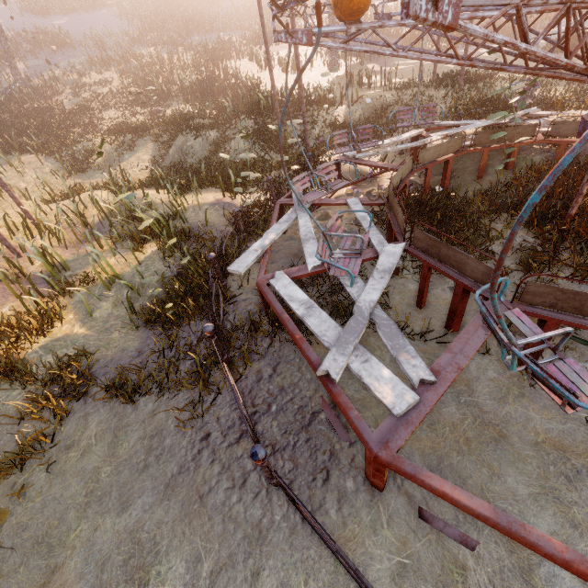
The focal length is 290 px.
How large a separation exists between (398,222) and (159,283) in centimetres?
578

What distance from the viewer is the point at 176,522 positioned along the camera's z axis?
3367mm

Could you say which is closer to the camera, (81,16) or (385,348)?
(385,348)

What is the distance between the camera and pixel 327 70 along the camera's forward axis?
22547 millimetres

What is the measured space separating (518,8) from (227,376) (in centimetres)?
418

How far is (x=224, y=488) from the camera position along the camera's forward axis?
3541mm

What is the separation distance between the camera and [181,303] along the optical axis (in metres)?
5.64

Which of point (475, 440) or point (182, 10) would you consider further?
point (182, 10)

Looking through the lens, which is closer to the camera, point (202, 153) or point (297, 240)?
point (297, 240)

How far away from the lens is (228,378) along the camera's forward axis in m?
3.56

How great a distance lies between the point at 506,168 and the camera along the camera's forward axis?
26.8 ft

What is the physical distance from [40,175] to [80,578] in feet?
53.7

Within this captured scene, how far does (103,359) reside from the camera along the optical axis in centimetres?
545

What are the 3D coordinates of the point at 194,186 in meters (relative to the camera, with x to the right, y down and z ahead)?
(-3.42, -3.70, 10.08)

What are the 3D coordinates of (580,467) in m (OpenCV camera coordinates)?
(3.12, 1.89, 3.21)

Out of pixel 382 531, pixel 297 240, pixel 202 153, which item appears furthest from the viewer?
pixel 202 153

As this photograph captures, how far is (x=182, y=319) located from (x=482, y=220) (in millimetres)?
6929

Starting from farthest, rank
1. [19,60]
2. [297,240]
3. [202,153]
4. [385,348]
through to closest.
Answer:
[19,60], [202,153], [297,240], [385,348]

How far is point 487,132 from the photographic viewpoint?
764 centimetres

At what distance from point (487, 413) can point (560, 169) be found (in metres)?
3.80

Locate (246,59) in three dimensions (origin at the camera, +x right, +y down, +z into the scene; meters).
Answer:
(-4.16, -20.62, 25.83)

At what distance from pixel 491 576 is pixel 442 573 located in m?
0.42

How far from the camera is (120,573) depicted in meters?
3.08
